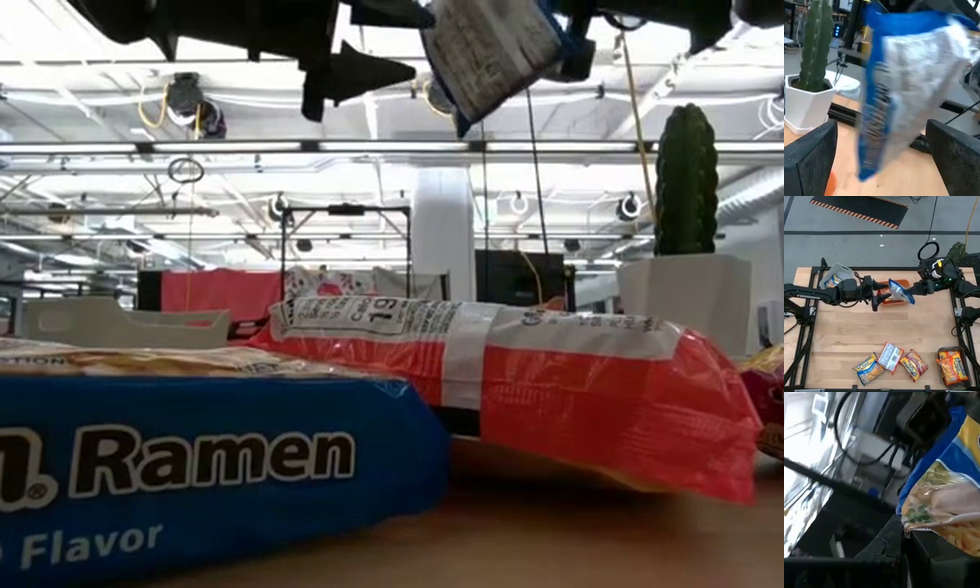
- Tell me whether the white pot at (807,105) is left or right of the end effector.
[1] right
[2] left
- 2
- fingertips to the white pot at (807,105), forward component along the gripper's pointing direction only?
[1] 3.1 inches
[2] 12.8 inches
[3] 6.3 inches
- 2
